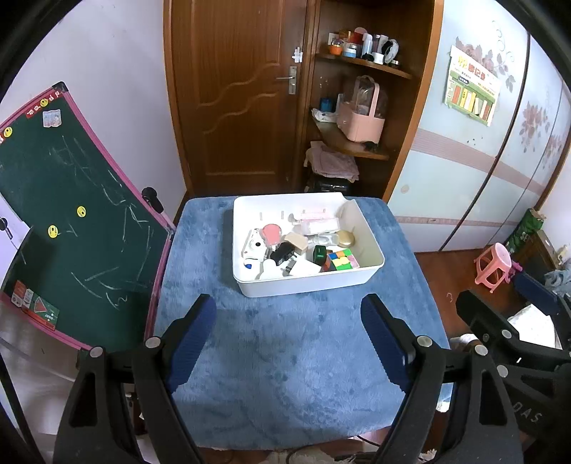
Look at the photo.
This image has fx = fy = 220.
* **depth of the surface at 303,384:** 33.0 cm
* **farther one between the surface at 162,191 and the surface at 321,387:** the surface at 162,191
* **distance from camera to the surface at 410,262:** 52.4 cm
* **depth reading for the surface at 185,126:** 121.6 cm
